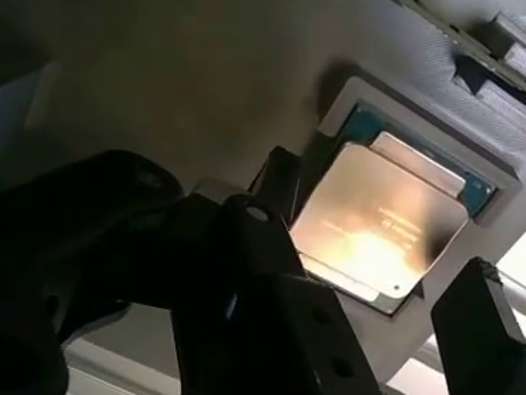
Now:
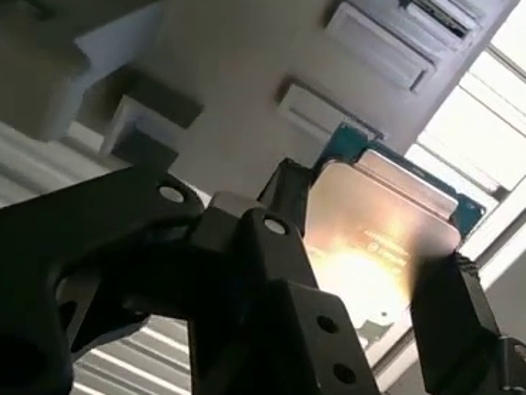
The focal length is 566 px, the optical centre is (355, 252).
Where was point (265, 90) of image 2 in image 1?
hidden
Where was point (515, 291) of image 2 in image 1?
out of view
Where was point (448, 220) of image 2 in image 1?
moved
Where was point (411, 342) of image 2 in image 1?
out of view
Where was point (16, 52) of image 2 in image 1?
out of view
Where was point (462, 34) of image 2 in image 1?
out of view
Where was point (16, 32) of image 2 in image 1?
out of view
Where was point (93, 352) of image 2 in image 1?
out of view
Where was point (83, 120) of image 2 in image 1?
out of view
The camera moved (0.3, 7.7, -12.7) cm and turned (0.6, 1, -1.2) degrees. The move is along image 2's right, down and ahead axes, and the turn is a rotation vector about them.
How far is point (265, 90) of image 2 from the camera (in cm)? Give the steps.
Match in image 1: hidden, so can't triangulate
Estimated depth ≈ 30.2 cm
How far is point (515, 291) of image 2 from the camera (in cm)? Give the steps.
Match in image 1: out of view, so can't triangulate
Estimated depth ≈ 140.5 cm
